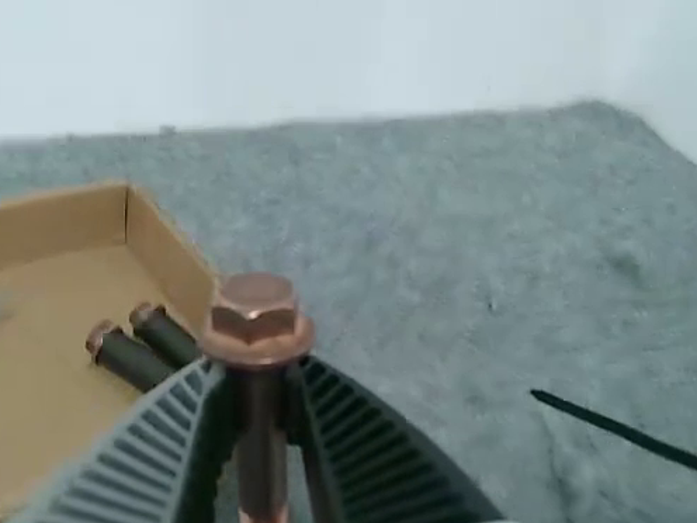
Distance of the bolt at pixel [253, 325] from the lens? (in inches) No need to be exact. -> About 4 inches
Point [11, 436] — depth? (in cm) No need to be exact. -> About 25 centimeters
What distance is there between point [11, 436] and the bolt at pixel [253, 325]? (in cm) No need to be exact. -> About 20 centimeters
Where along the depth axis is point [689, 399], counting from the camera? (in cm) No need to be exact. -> About 35 centimeters
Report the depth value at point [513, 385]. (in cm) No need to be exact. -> About 33 centimeters
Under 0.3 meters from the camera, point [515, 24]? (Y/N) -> N
